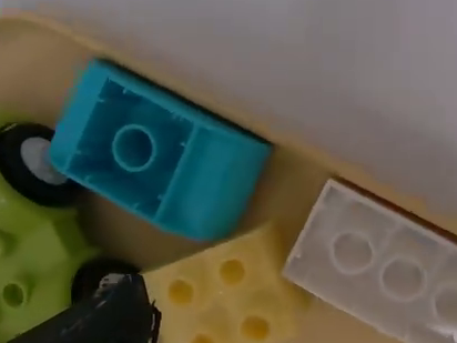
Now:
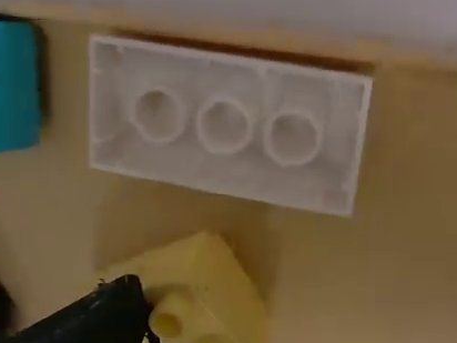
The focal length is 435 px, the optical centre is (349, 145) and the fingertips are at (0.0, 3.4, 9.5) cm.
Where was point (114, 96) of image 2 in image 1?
[324, 227]
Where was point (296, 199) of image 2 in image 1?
out of view
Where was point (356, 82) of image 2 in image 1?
out of view
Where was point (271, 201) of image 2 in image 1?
out of view
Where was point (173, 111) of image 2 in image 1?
[365, 254]
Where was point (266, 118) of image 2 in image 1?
[437, 284]
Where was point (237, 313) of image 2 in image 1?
out of view
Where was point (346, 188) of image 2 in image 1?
out of view
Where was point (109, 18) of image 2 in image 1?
[335, 165]
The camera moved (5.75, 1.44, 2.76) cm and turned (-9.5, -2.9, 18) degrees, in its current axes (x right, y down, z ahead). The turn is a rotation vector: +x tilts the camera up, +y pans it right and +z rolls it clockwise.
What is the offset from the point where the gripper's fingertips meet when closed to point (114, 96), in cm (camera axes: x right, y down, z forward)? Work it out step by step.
In image 1: (324, 227)
Lens distortion: small
With the camera's turn undone = (324, 227) rotated by (9.5, 2.9, -18) degrees = (361, 155)
Parallax in x = 361 - 114 = 247 px
Pixels from centre = 361 - 349 = 12 px
Depth = (focal length * move right - pixels from centre * move ahead) / parallax = (435 * 5.75 - 12 * 2.76) / 247 = (2501.25 - 33.12) / 247 = 2468.13 / 247 = 10.0 cm
Right of the camera = (x - centre x) * depth / focal length = (114 - 349) * 10.0 / 435 = -5.4 cm
Down from the camera = (y - centre y) * depth / focal length = (96 - 145) * 10.0 / 435 = -1.1 cm
From the fingertips = (right, down, depth) - fingertips = (-5.4, -1.1, 10.0) - (0.0, 3.4, 9.5) = (-5.4, -4.5, 0.5) cm
Between the fingers? no
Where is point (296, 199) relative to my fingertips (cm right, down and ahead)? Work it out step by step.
In image 1: out of view, so can't triangulate
Depth by eye ~ 9.8 cm
Right of the camera = (x - centre x) * depth / focal length = (296 - 349) * 9.8 / 435 = -1.2 cm
Down from the camera = (y - centre y) * depth / focal length = (199 - 145) * 9.8 / 435 = 1.2 cm
From the fingertips = (right, down, depth) - fingertips = (-1.2, 1.2, 9.8) - (0.0, 3.4, 9.5) = (-1.2, -2.2, 0.3) cm
Between the fingers? no
